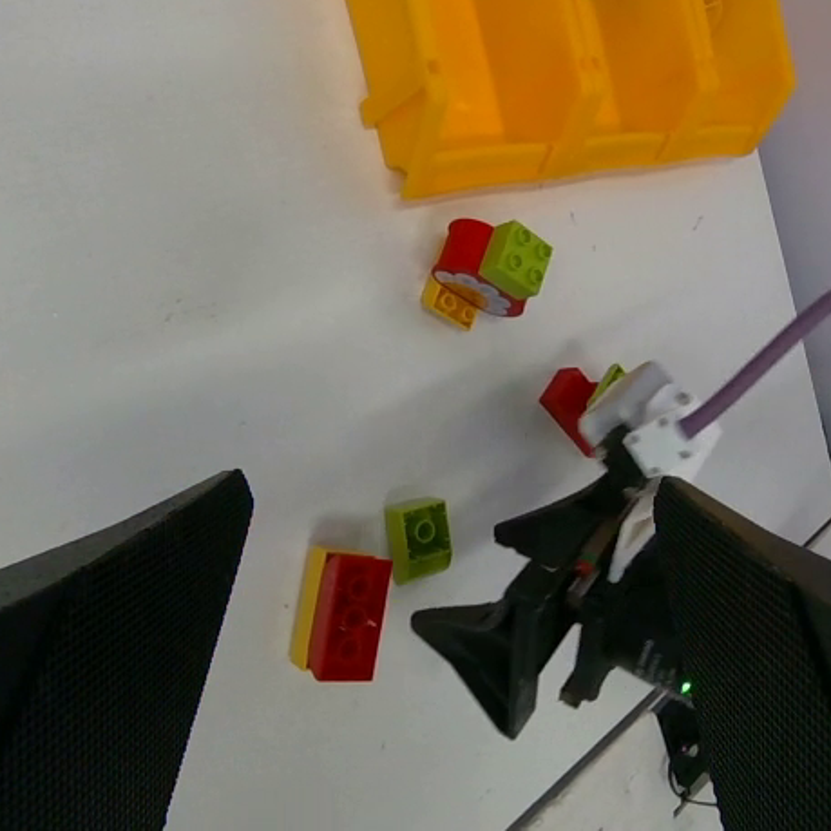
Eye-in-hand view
Input: If one person said the small red plastic brick at (353, 591) is left of the lime green brick at (518, 256) and another said the lime green brick at (518, 256) is left of the small red plastic brick at (353, 591), which claim would be wrong, the second claim or the first claim?
[A] the second claim
[B] the first claim
Output: A
Input: Would a line sliding down from the top of the photo reach the lime green brick at (518, 256) before the lego at (417, 522)?
[A] no
[B] yes
Output: B
Input: To push the lime green brick at (518, 256) toward the small red plastic brick at (353, 591), which side of the lime green brick at (518, 256) does my hand go on, right or left, from the camera's view?
[A] left
[B] right
Output: B
Input: In a y-up frame laid over the photo, is the y component of the offset vector from the lime green brick at (518, 256) toward the small red plastic brick at (353, 591) negative or positive?
[A] positive
[B] negative
Output: B
